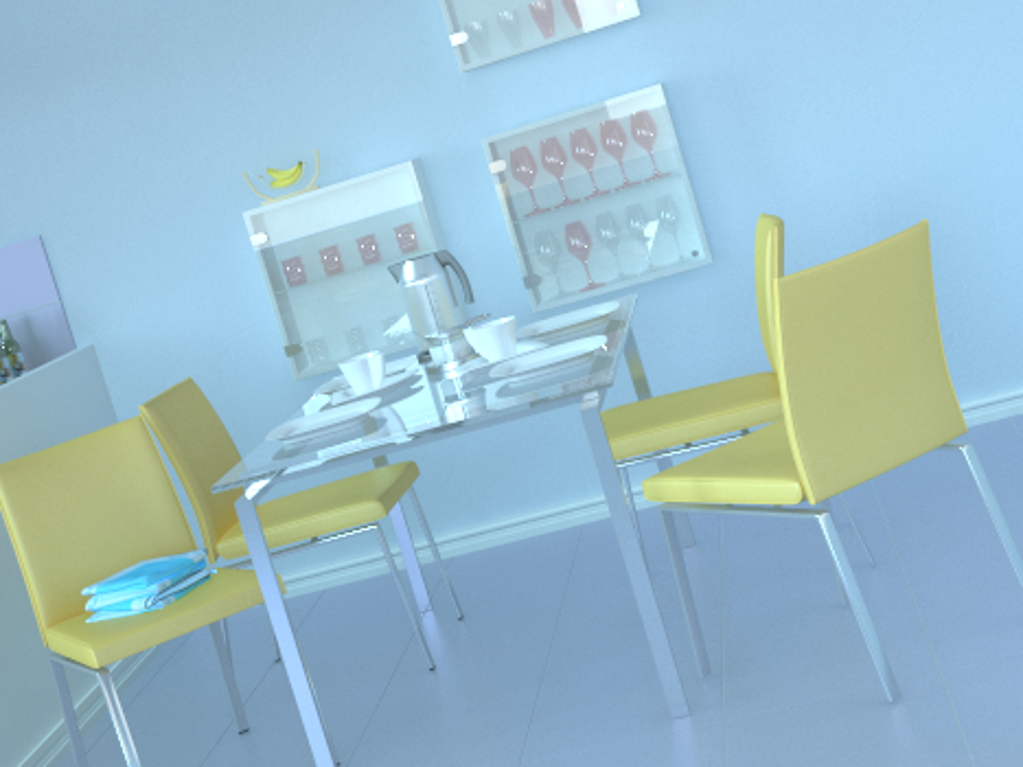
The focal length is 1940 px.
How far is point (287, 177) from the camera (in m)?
4.936
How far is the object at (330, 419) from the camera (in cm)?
374.5
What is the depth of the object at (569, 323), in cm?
411.8
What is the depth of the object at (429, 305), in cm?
439.8
